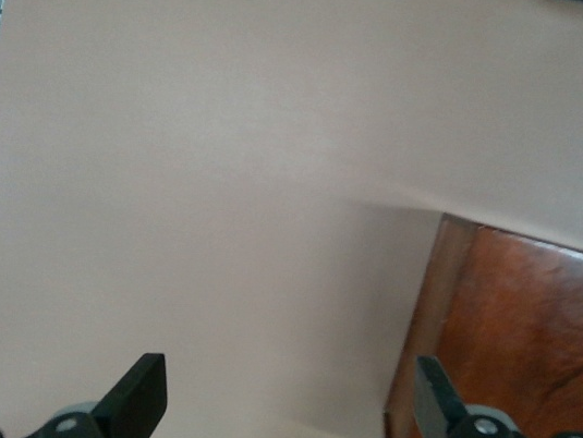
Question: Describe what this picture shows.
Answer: Two dark gripper fingers reach in from the bottom edge in front of a plain pale surface, with a glossy reddish-brown wooden object at the lower right.

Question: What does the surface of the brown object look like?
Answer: It is glossy and reddish-brown, with darker mottled patches like polished wood.

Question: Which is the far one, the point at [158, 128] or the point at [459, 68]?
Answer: the point at [158, 128]

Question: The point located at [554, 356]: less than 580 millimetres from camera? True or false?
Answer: true

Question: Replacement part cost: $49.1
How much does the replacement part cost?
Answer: $49.1

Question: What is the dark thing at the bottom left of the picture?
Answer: A gripper finger

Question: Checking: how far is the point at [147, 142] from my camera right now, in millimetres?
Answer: around 738 millimetres

